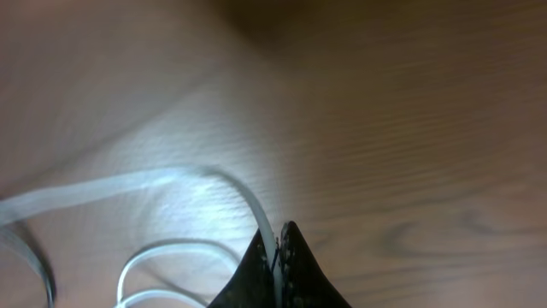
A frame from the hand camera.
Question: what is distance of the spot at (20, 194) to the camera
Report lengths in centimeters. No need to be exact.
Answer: 17 centimeters

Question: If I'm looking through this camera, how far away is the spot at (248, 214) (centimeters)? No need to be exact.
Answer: 20 centimeters

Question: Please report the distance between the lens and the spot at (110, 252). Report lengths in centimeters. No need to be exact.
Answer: 20 centimeters

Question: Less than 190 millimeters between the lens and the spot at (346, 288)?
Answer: nope

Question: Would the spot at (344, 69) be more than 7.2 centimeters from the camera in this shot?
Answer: yep

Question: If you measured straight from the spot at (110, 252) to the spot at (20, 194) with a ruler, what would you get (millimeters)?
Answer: 66 millimeters

